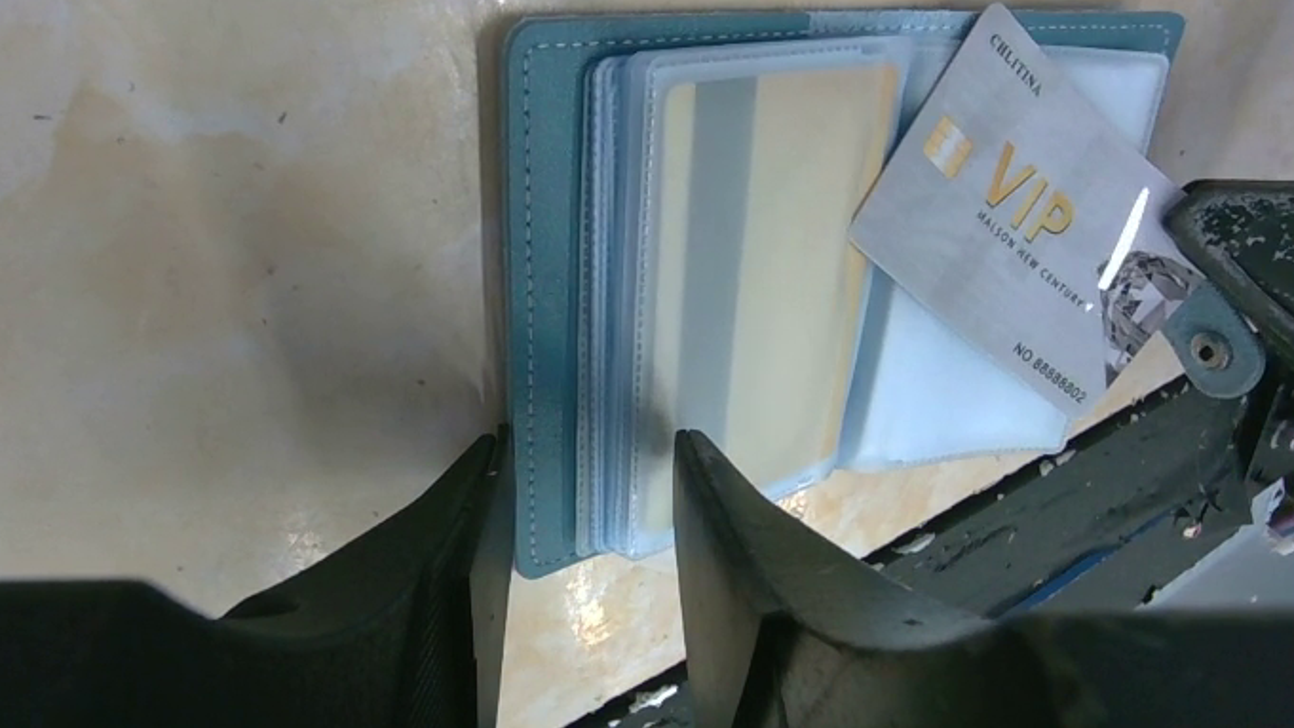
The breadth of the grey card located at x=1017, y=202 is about 0.053 meters.
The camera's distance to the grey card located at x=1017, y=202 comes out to 0.170 meters.
